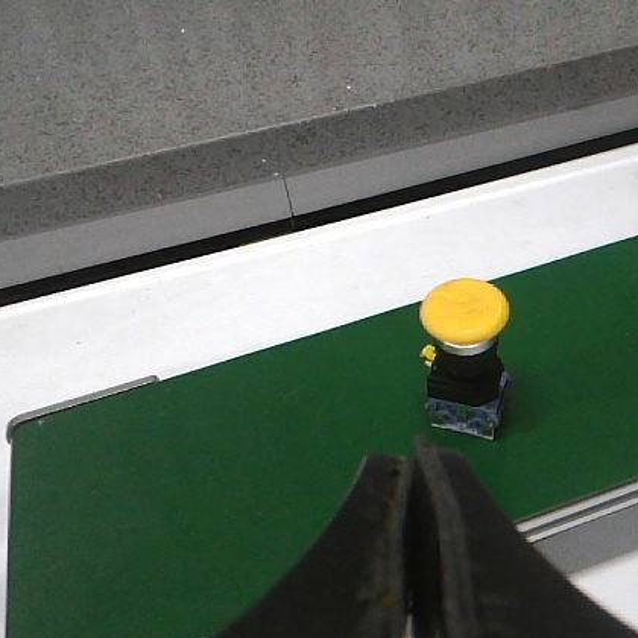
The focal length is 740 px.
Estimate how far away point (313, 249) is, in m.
0.572
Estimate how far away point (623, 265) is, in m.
0.435
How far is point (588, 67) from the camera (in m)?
0.561
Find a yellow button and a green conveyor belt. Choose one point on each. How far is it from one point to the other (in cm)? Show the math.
Yellow button: pixel (465, 312), depth ≈ 31.5 cm
Green conveyor belt: pixel (169, 497), depth ≈ 35.1 cm
Difference across the image ≈ 16.1 cm
Depth difference = 35.1 − 31.5 = 3.6 cm
Distance = √(difference across the image² + depth difference²) = √(16.1² + 3.6²) = 16.5 cm
